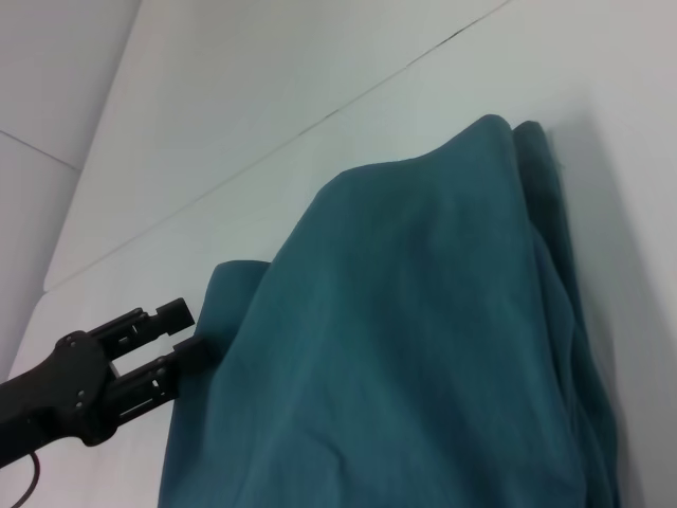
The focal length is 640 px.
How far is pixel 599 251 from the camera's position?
263mm

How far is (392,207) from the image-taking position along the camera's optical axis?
28.8 cm

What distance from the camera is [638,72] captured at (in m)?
0.285

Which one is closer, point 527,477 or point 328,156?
point 527,477

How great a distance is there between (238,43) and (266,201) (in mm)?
266

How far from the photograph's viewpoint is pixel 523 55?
34.6 cm

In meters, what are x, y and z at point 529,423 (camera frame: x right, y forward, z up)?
(0.060, 0.211, -0.055)

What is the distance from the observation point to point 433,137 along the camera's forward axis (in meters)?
0.375

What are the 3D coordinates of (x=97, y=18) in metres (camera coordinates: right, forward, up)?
(-0.403, 1.057, 0.390)

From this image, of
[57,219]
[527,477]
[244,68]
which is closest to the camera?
[527,477]

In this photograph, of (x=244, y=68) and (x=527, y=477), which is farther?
(x=244, y=68)

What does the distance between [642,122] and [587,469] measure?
0.482ft

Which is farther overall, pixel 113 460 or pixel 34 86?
pixel 34 86

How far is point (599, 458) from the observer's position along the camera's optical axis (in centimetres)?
21.5

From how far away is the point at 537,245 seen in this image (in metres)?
0.254

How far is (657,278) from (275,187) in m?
0.311

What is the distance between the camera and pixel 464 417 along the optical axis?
225 mm

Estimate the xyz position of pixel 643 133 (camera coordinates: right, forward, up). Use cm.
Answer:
(12.5, 27.0, 5.2)

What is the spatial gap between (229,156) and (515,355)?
415mm

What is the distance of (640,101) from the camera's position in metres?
0.278

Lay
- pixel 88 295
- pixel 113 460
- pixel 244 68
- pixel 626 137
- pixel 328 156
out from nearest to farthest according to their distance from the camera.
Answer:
pixel 626 137, pixel 328 156, pixel 113 460, pixel 244 68, pixel 88 295

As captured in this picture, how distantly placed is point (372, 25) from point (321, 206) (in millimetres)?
231

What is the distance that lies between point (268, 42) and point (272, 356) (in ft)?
1.361
